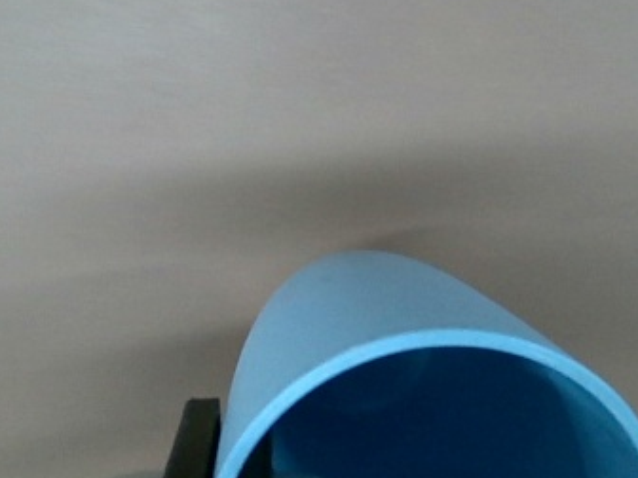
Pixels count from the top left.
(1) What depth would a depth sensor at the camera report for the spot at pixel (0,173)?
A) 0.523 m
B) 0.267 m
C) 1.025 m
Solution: B
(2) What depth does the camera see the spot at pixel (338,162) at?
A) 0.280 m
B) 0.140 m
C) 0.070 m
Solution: A
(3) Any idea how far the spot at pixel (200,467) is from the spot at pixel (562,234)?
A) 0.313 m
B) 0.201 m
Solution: B
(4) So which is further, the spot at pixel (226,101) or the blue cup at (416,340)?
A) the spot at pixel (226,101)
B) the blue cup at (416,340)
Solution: A
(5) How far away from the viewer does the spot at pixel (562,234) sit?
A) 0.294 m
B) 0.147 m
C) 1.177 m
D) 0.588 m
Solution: A
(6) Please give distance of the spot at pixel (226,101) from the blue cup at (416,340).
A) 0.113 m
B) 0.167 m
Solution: B
